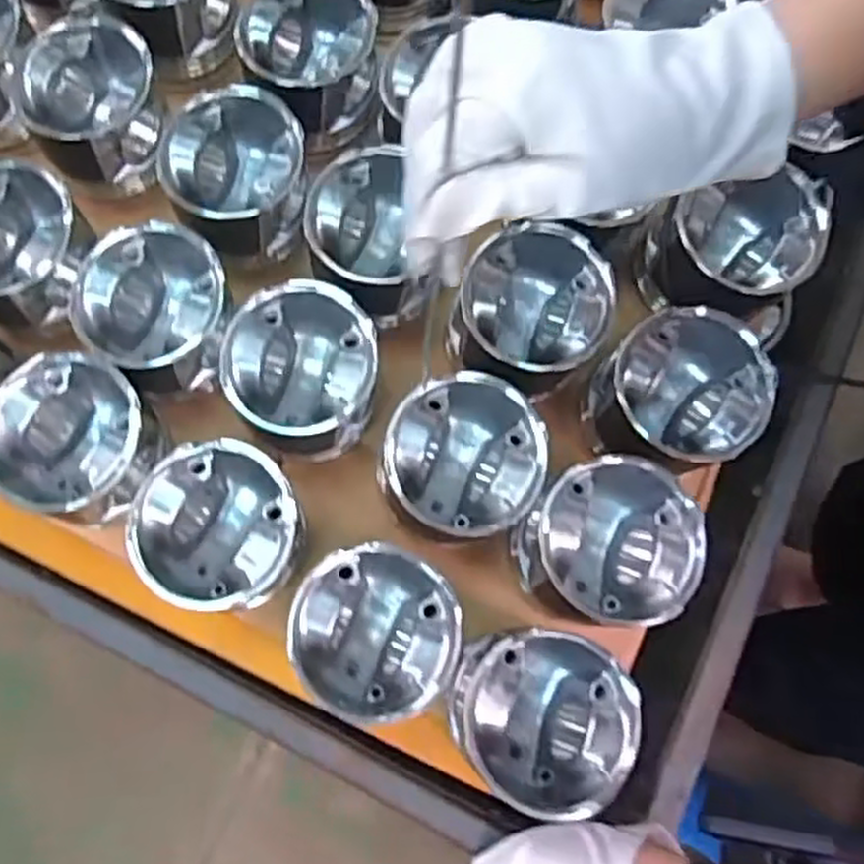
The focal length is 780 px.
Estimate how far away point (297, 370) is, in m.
0.451
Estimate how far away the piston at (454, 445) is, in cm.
47.8
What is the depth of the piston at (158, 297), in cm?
48.5
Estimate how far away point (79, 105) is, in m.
0.502
